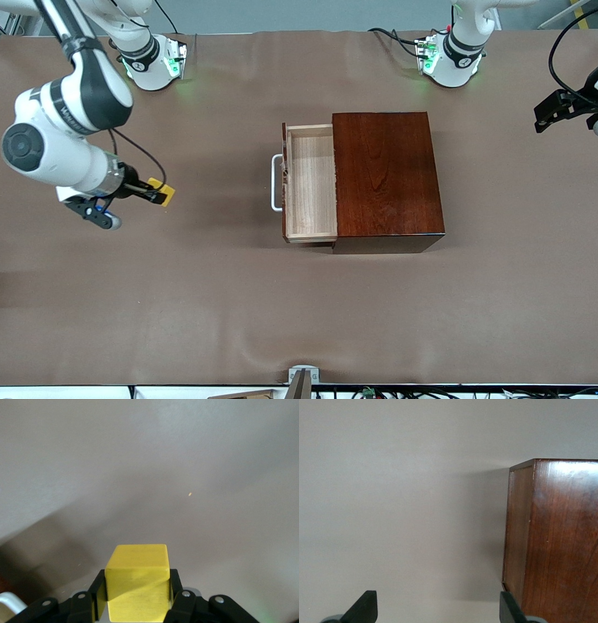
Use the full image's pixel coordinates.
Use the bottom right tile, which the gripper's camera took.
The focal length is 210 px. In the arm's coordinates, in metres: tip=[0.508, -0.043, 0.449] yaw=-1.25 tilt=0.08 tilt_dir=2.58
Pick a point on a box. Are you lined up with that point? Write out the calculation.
Box: pixel (568, 542)
Going straight down, the gripper lands at: (458, 522)
Error right in the picture ≈ 0.217 m
Error up in the picture ≈ -0.011 m
Picture right, in the arm's axes = (cos(yaw), sin(yaw)) = (cos(-1.25), sin(-1.25)) = (0.315, -0.949)
Picture up, in the arm's axes = (-sin(yaw), cos(yaw)) = (0.949, 0.315)
Move = error right × picture right + error up × picture up = 0.217 × (0.315, -0.949) + (-0.011) × (0.949, 0.315) = (0.058, -0.209) m
Goal = tip + move = (0.508, -0.043) + (0.058, -0.209) = (0.566, -0.252) m
Distance to move = √(0.058² + (-0.209)²) = 0.217 m
Lined up (within 0.02 m)? 0.217 ≥ 0.02, so no
